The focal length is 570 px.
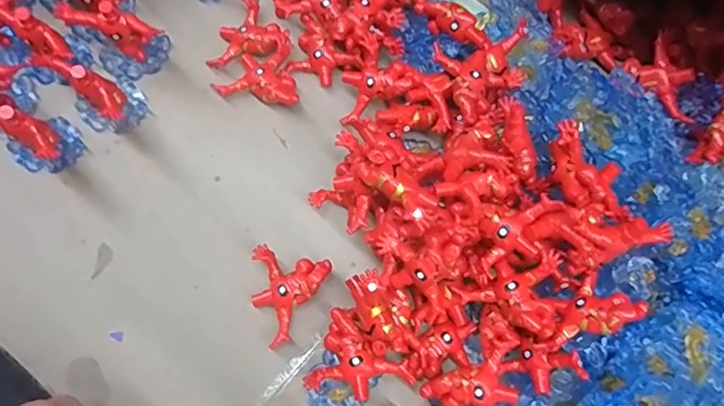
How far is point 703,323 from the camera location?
0.25m

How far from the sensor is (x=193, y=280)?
295 mm

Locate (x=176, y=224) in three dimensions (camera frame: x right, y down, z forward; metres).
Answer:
(-0.098, 0.011, 0.302)

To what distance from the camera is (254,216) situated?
306mm

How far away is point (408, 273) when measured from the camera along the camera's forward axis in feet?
0.89

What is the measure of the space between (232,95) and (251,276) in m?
0.11

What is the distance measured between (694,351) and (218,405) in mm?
218

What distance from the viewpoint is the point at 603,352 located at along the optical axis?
25.5 cm

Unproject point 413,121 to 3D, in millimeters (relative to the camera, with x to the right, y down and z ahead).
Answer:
(28, -44, 310)

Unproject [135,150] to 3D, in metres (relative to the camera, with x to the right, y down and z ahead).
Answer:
(-0.126, -0.029, 0.317)

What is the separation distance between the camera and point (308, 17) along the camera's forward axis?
0.33 m

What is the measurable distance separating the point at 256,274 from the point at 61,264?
9.9cm

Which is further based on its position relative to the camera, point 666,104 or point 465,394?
point 666,104

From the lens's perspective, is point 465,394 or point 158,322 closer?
point 465,394

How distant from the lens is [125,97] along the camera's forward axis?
1.033 feet

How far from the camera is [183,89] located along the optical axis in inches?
13.07

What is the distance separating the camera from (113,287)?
29.2 centimetres

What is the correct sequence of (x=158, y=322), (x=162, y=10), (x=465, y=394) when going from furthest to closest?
(x=162, y=10) > (x=158, y=322) > (x=465, y=394)

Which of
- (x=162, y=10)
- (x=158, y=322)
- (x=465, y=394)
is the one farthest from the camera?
(x=162, y=10)

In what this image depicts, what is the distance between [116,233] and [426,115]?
177 millimetres

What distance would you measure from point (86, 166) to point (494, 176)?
8.58 inches

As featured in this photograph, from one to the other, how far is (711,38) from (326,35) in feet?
0.69

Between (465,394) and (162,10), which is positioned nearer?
(465,394)
